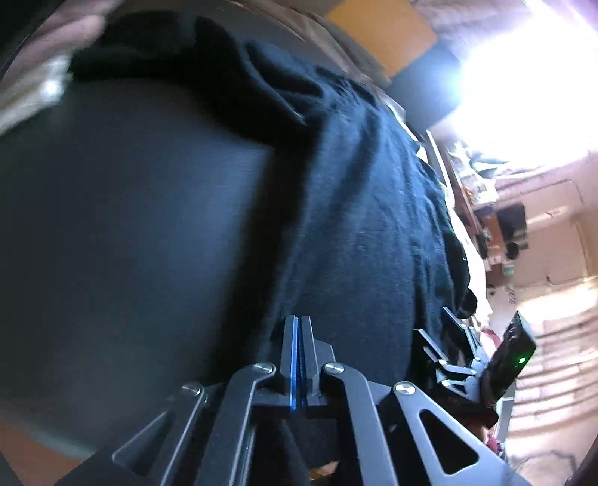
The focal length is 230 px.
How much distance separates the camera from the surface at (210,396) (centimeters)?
7.1 centimeters
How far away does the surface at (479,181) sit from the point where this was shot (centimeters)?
112.5 centimeters
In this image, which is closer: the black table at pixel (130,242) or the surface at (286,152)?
The black table at pixel (130,242)
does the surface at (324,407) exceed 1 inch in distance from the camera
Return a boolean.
True
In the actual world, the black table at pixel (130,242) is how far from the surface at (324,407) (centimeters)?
13.3 centimeters
